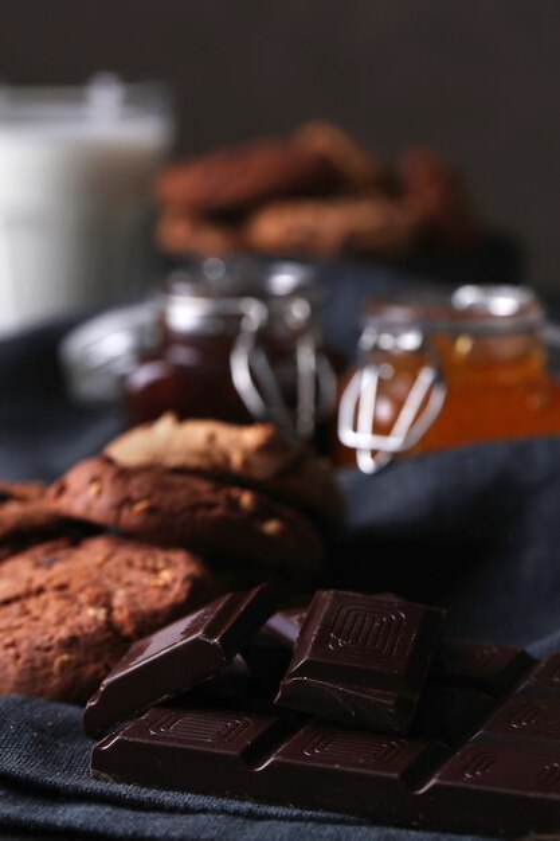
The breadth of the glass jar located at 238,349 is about 2.4 inches.
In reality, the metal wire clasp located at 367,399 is 1.1 inches wide.
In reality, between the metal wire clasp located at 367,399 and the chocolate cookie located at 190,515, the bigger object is the chocolate cookie.
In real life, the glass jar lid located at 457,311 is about 2.1 inches long.
